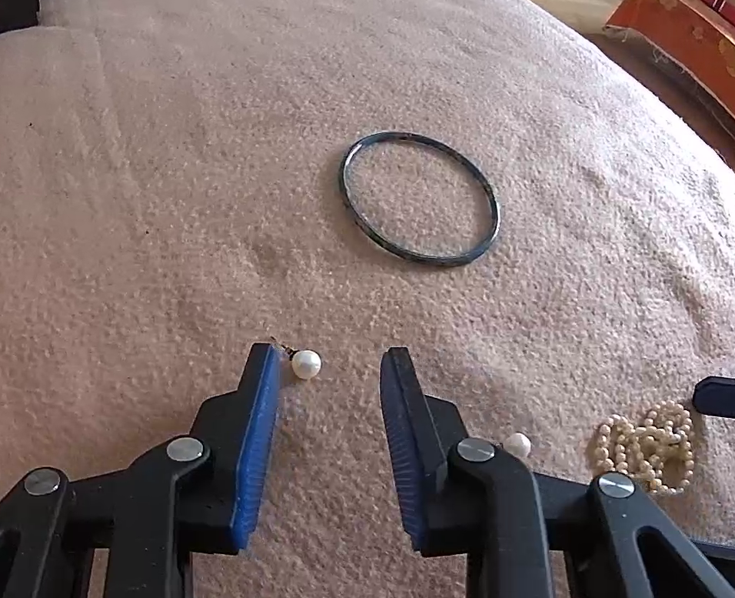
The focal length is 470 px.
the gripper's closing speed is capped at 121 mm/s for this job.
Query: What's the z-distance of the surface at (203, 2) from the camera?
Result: 25.3 cm from the camera.
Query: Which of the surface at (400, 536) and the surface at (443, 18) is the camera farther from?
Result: Farther: the surface at (443, 18)
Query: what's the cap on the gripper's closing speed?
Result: 121 mm/s
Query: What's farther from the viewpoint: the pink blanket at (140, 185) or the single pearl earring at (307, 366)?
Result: My answer is the pink blanket.
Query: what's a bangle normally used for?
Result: wearing on the wrist
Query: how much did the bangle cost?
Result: i can't tell the bangle's price from a photo.
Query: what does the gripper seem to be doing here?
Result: it looks like it's reaching in to pick up a piece of jewelry from the soft fabric.
